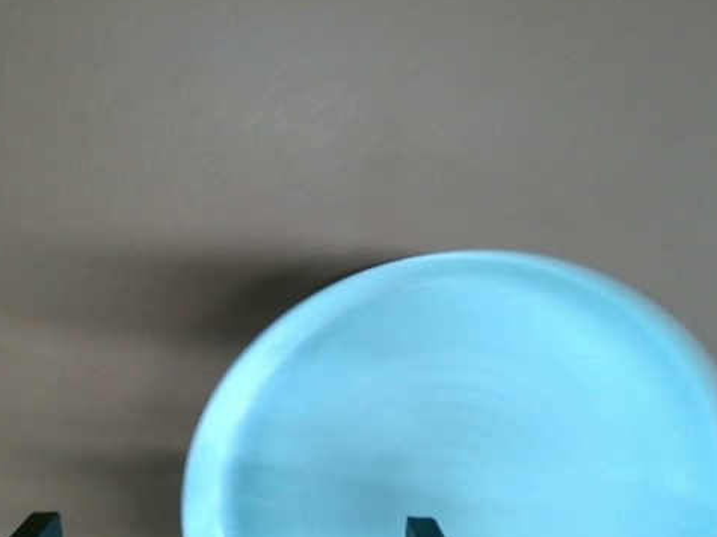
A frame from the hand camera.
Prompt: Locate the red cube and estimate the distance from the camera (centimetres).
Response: No red cube in view, so I can't say.

